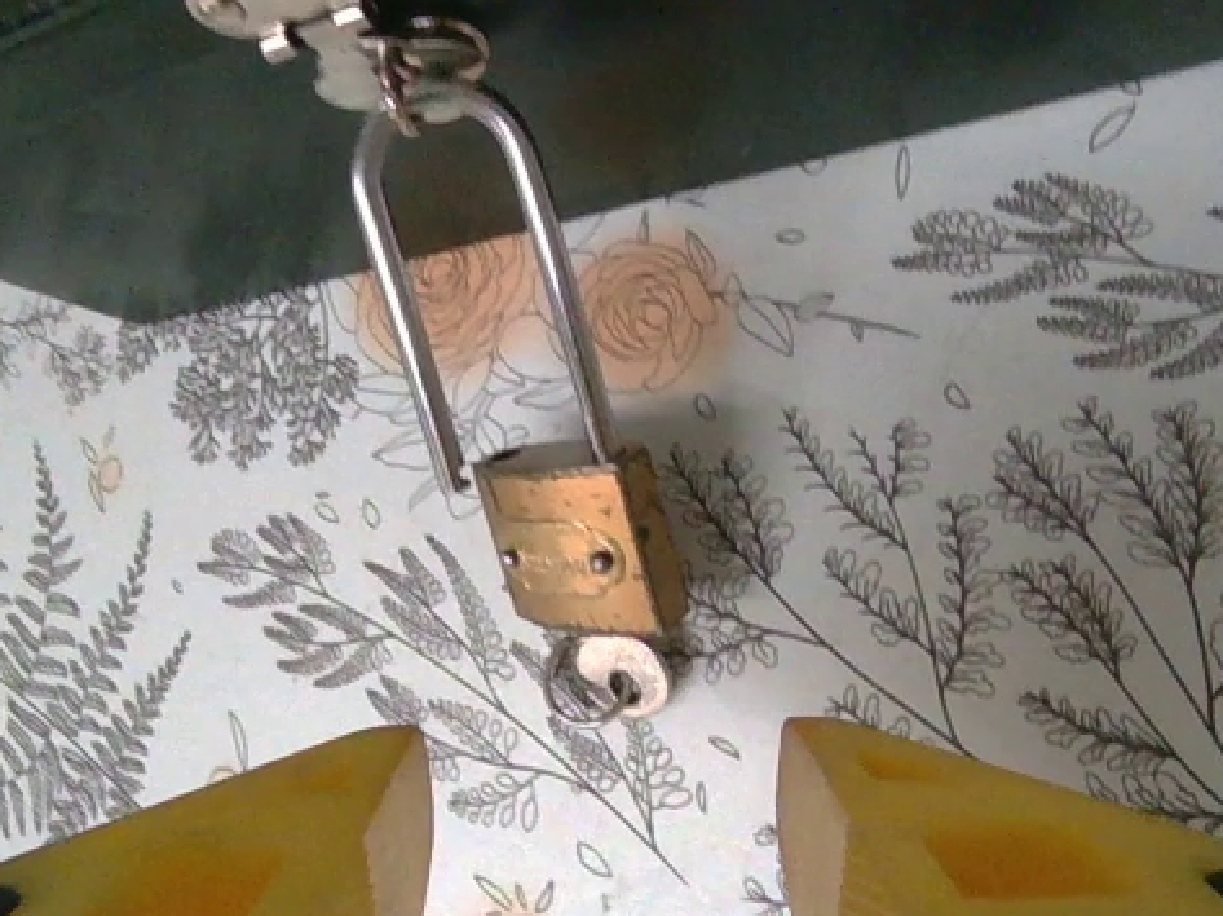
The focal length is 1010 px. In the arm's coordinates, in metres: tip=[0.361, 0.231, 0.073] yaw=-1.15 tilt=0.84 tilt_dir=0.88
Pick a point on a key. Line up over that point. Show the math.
Key: pixel (616, 681)
Where the gripper would land: (780, 741)
Error right in the picture ≈ -0.025 m
Error up in the picture ≈ 0.009 m
Picture right, in the arm's axes = (cos(yaw), sin(yaw)) = (cos(-1.15), sin(-1.15)) = (0.408, -0.913)
Picture up, in the arm's axes = (-sin(yaw), cos(yaw)) = (0.913, 0.408)
Move = error right × picture right + error up × picture up = -0.025 × (0.408, -0.913) + 0.009 × (0.913, 0.408) = (-0.002, 0.026) m
New position = tip + move = (0.361, 0.231) + (-0.002, 0.026) = (0.359, 0.257) m
Distance to move = √((-0.002)² + 0.026²) = 0.026 m
Lined up before moving (within 0.02 m)? 0.026 ≥ 0.02, so no
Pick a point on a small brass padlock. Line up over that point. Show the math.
Small brass padlock: pixel (583, 536)
Where the gripper would land: (780, 741)
Error right in the picture ≈ -0.019 m
Error up in the picture ≈ 0.028 m
Picture right, in the arm's axes = (cos(yaw), sin(yaw)) = (cos(-1.15), sin(-1.15)) = (0.408, -0.913)
Picture up, in the arm's axes = (-sin(yaw), cos(yaw)) = (0.913, 0.408)
Move = error right × picture right + error up × picture up = -0.019 × (0.408, -0.913) + 0.028 × (0.913, 0.408) = (0.018, 0.029) m
New position = tip + move = (0.361, 0.231) + (0.018, 0.029) = (0.379, 0.260) m
Distance to move = √(0.018² + 0.029²) = 0.034 m
Lined up before moving (within 0.02 m)? 0.034 ≥ 0.02, so no
